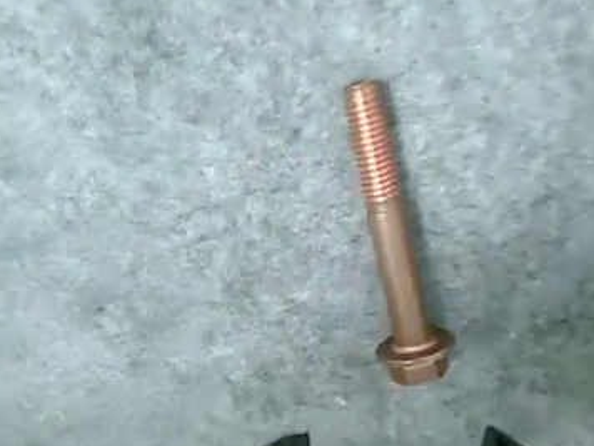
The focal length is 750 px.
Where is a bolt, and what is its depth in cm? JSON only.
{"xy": [394, 246], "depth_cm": 18.8}
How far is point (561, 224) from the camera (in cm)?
19.5
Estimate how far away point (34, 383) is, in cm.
19.6
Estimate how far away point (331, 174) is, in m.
0.183
